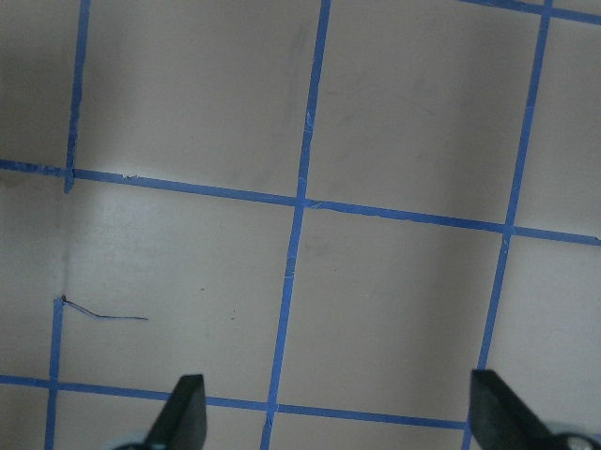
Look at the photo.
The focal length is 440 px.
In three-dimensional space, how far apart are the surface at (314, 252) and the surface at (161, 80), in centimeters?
Close to 24.6 centimeters.
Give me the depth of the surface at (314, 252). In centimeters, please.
About 49.0 centimeters.
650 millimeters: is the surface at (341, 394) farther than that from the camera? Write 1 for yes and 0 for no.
0
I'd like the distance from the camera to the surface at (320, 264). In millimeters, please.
Its depth is about 492 millimeters.
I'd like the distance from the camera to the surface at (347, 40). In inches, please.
About 18.2 inches from the camera.
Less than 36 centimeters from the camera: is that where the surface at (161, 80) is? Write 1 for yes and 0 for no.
0
